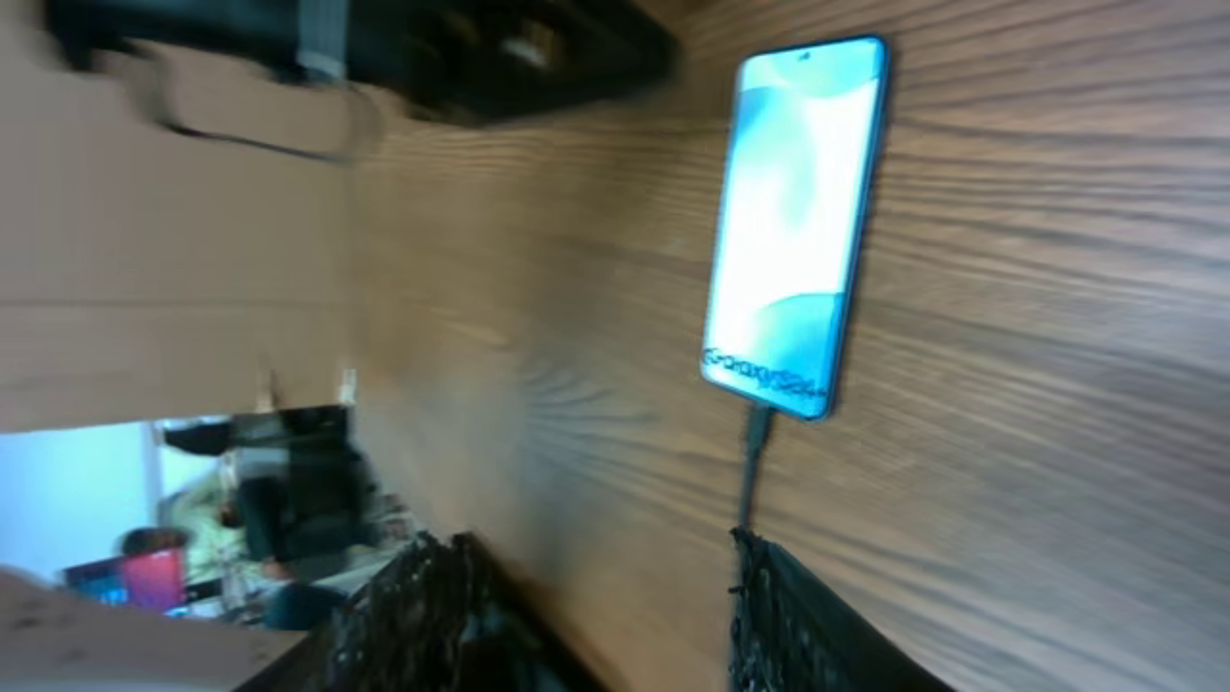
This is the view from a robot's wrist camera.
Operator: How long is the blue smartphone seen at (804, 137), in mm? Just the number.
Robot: 155
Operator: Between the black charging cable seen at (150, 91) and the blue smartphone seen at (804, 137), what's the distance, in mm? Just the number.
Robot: 756
